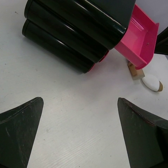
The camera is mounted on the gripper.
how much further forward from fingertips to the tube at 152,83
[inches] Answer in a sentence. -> Moving straight along its axis, the tool tip reaches the level of the tube at 152,83 after 9.6 inches.
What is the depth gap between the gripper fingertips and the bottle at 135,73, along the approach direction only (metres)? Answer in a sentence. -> The forward distance from the fingertips along the gripper's pointing direction to the bottle at 135,73 is 0.260 metres.
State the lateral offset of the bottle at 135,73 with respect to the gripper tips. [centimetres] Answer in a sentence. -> The side offset from the fingertips to the bottle at 135,73 works out to 18.4 centimetres to the right.
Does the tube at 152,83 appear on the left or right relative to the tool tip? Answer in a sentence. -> Compared with the jaws, the tube at 152,83 is off to the right.
